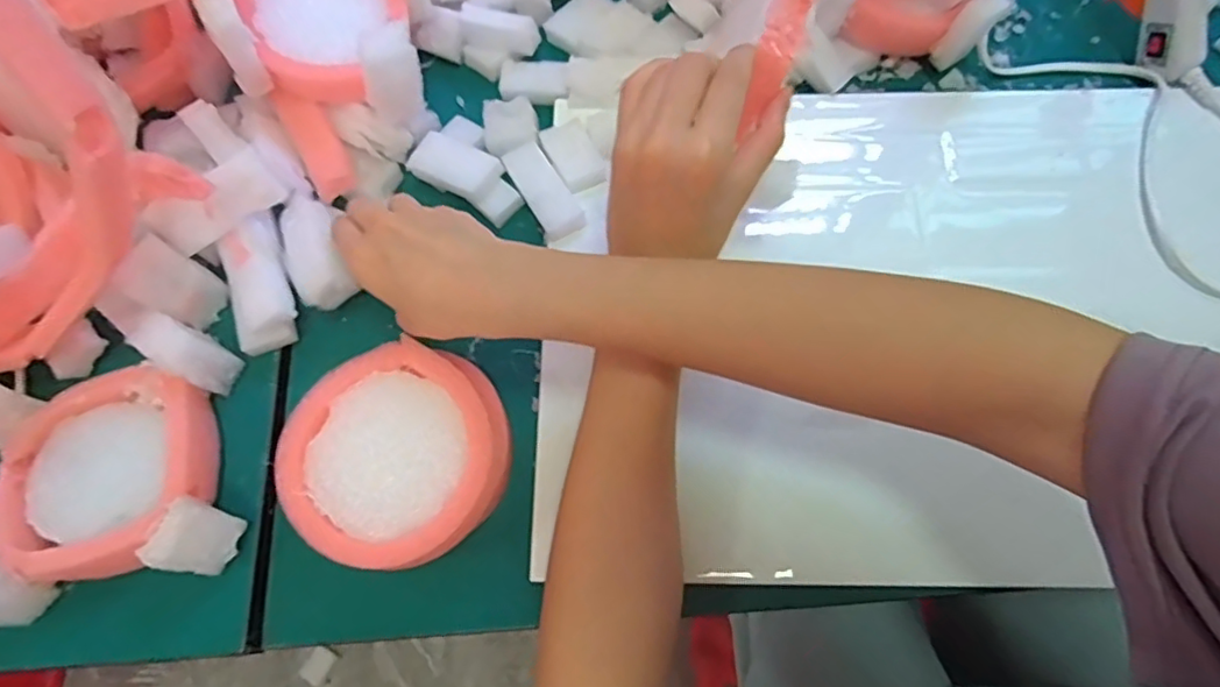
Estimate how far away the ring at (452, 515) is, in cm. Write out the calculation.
Endpoints: (275, 454), (512, 455)
Physical size: about 11.8 cm
Size in the image = sqrt((512 - 275)^2 + (455 - 454)^2) = 237 px
Focal length: about 680 px
Distance = focal length * physical size / size in the image = 680 * 11.8 / 237 = 33.9 cm
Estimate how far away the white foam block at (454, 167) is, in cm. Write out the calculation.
Endpoints: (414, 150), (495, 184)
Physical size: about 5.3 cm
Size in the image = sqrt((495 - 414)^2 + (184 - 150)^2) = 88 px
Distance = focal length * physical size / size in the image = 680 * 5.3 / 88 = 41.0 cm
